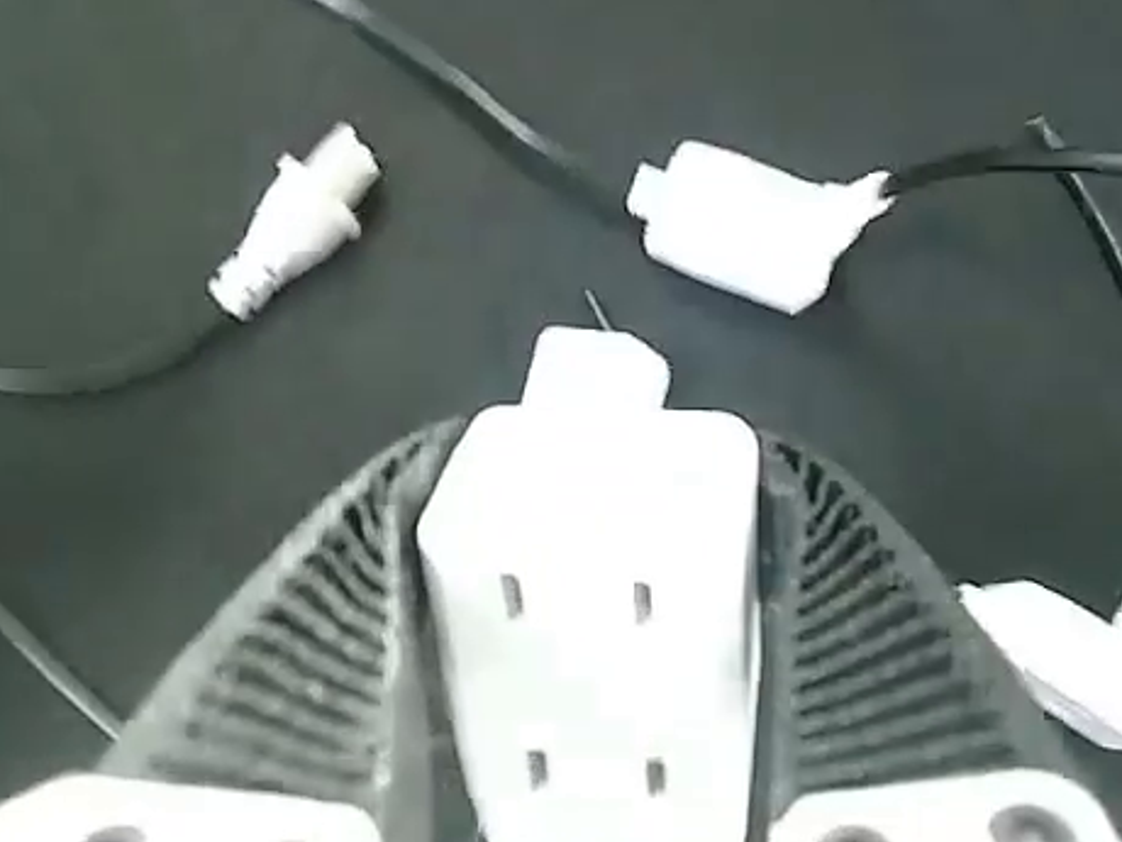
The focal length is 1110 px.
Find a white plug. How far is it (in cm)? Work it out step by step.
Location: (740, 225)
Edge pixels: (628, 209), (849, 245)
Apparent size = √((849 − 628)² + (245 − 209)²) = 224 px
Actual size ≈ 6.0 cm
Depth = focal length × actual size / apparent size = 1110 × 6.0 / 224 = 29.7 cm
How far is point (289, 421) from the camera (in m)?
0.280
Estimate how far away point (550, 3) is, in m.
0.322
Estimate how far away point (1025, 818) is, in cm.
7.7
